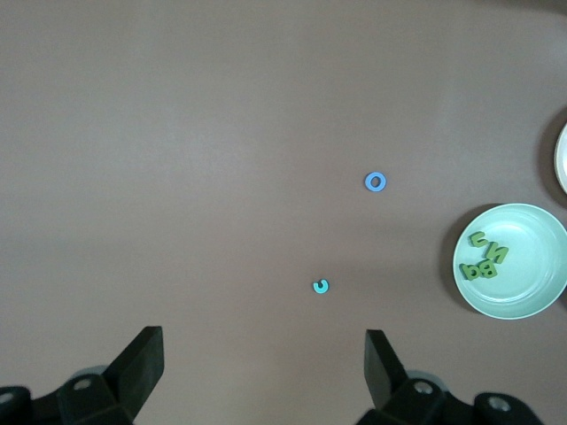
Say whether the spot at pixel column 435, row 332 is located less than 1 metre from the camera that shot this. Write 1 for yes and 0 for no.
1

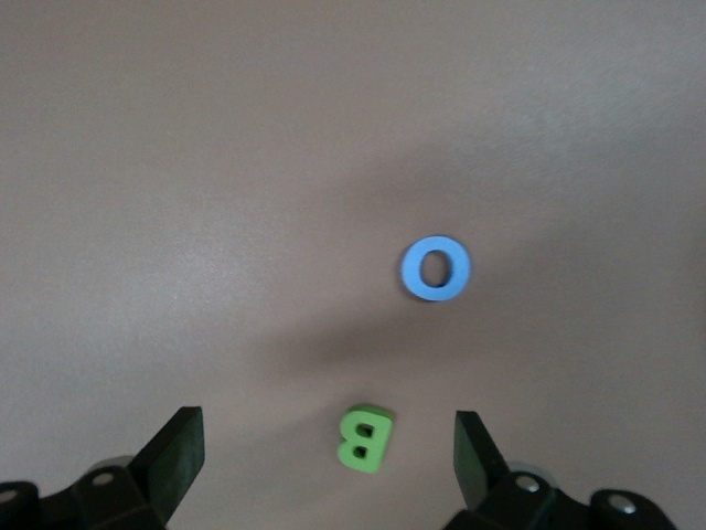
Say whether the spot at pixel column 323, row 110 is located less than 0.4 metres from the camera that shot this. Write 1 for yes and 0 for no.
1

